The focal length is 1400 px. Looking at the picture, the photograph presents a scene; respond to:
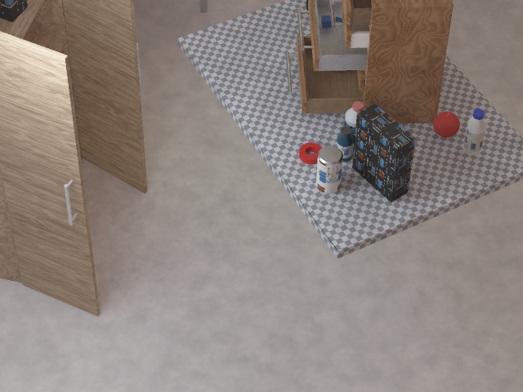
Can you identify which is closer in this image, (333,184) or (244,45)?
(333,184)

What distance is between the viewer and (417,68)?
376.8cm

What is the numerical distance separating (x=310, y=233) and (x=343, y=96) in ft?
2.338

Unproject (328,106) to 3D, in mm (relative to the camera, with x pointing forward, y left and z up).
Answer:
(3905, -186, 249)

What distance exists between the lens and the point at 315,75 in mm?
4021

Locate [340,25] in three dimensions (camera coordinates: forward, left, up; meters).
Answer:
(3.920, -0.221, 0.477)

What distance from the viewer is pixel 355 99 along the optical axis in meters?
3.890

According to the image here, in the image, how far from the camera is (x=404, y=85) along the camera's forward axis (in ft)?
12.514

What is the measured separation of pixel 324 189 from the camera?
3733 mm

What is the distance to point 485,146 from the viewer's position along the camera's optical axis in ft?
12.699

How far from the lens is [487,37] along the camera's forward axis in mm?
5186

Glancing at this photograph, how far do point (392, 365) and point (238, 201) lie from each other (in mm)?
804

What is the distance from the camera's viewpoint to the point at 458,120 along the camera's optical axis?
12.660 ft

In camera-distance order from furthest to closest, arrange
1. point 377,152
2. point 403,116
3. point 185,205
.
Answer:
point 185,205 > point 403,116 > point 377,152

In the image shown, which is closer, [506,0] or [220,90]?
[220,90]

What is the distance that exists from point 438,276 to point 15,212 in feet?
4.387

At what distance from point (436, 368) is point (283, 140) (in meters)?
0.880

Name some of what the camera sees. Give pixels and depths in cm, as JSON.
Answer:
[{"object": "box", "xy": [383, 153], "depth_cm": 363.8}]
